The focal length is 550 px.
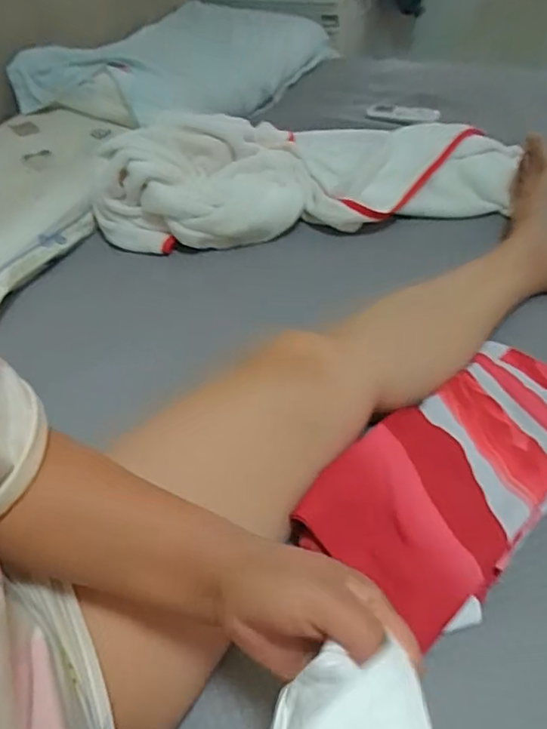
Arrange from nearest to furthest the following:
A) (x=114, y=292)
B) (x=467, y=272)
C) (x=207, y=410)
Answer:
(x=207, y=410)
(x=467, y=272)
(x=114, y=292)

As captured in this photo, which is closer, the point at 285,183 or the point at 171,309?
the point at 285,183

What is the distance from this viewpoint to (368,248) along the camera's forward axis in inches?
32.90

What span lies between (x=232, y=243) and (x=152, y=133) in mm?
186

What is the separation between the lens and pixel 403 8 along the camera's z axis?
1590mm

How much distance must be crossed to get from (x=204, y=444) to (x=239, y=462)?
39 millimetres

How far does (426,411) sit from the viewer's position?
1.805ft

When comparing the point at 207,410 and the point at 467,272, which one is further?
the point at 467,272

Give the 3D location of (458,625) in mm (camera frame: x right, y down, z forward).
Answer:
(144, 204, 426)

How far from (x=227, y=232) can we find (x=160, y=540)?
573 mm

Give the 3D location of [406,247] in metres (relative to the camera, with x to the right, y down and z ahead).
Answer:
(0.203, -0.178, 0.833)

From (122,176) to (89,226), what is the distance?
0.115 m

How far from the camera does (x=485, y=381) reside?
565 millimetres

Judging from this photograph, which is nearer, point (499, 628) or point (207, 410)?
point (499, 628)

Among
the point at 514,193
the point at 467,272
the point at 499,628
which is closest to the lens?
the point at 499,628

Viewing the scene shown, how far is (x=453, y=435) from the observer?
0.519m

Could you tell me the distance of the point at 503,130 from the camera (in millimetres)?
1245

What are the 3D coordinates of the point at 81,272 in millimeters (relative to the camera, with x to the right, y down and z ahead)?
(-304, -145, 867)

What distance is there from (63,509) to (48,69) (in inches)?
34.50

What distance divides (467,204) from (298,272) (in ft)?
0.895

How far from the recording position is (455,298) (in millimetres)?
666

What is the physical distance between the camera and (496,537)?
44.8 cm

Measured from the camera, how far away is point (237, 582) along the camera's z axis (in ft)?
0.958
